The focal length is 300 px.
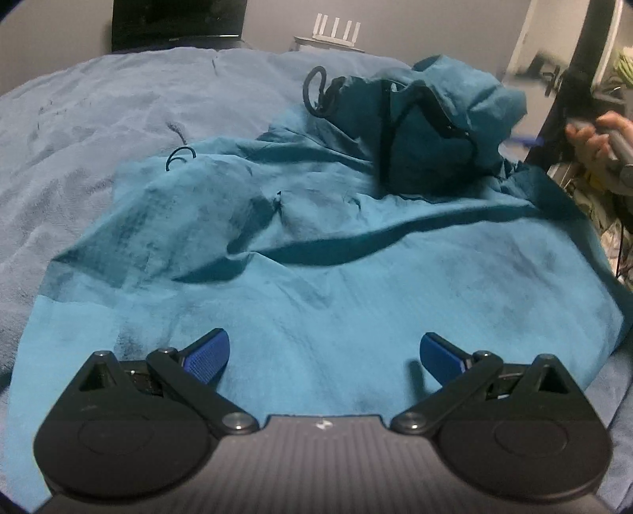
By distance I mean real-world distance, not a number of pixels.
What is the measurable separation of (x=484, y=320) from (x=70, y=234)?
37.8 centimetres

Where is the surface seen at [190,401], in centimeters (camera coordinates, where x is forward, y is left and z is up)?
(6.4, 3.4, -3.6)

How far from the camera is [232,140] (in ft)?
1.06

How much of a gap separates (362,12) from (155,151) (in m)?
1.82

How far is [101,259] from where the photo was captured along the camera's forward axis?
15.5 centimetres

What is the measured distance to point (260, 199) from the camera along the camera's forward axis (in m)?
0.22

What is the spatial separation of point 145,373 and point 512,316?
0.28m

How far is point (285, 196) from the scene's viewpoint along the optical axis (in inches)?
10.80

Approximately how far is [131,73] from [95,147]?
45.3 centimetres

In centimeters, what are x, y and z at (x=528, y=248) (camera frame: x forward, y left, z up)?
(30.2, -25.7, 1.7)

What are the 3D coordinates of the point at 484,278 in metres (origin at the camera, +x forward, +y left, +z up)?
(0.259, -0.160, -0.016)

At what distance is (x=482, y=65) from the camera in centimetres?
167.0

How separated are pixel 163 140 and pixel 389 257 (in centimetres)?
29.7

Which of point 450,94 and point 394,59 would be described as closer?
point 450,94

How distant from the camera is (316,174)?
1.083 feet

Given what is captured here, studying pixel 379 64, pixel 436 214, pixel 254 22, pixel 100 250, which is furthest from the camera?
pixel 254 22

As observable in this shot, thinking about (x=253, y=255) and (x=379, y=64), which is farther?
(x=379, y=64)

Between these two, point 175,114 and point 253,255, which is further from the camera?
point 175,114

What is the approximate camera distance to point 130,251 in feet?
0.55

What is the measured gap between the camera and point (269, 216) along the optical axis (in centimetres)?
24.8

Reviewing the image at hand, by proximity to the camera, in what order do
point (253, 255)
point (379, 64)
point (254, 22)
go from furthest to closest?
point (254, 22) → point (379, 64) → point (253, 255)

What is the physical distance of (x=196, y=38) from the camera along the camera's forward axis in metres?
1.17

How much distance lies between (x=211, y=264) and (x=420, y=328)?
0.16 meters
